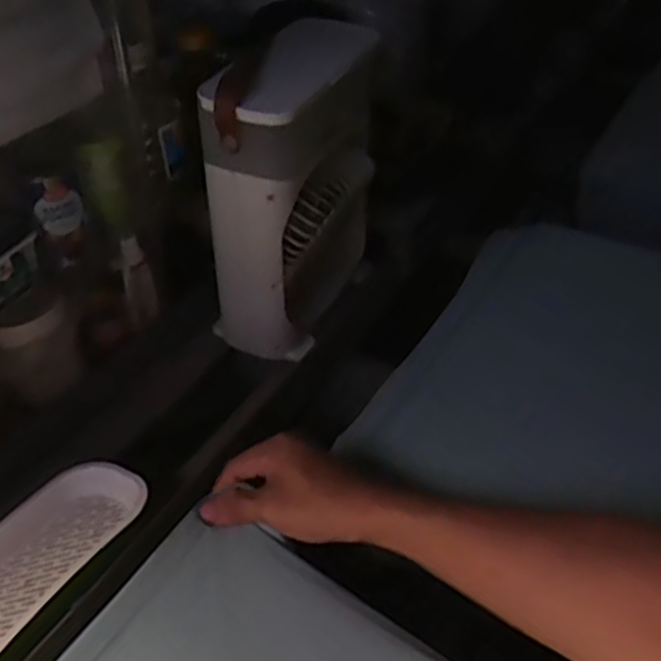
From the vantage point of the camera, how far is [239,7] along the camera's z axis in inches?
44.02

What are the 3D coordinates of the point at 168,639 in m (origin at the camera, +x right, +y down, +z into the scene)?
(-0.103, 0.196, 0.495)

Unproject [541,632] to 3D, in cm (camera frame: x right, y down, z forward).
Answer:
(12.4, 17.7, 45.8)

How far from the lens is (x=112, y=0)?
0.56 metres

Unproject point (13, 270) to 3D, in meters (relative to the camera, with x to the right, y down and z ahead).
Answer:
(-0.236, -0.044, 0.574)

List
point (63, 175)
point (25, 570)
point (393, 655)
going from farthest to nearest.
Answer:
point (63, 175), point (25, 570), point (393, 655)

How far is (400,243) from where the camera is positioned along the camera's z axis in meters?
0.84

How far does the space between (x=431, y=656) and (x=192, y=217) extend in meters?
0.43

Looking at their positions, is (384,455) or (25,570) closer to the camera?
(25,570)

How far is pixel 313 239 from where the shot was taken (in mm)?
681

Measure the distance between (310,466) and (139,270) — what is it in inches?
10.75

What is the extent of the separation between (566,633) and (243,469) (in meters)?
0.24

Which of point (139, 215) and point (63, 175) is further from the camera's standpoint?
point (139, 215)

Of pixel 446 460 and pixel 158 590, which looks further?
pixel 446 460

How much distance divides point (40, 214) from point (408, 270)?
40.2cm

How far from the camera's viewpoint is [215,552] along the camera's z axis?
0.54 m

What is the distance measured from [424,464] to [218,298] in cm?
25.8

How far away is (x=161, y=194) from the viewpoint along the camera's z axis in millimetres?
697

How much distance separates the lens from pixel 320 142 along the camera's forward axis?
2.163 feet

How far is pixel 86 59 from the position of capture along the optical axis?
578 millimetres

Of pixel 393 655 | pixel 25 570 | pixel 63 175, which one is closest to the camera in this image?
pixel 393 655

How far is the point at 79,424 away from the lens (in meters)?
0.68

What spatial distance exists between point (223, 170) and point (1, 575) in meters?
0.35
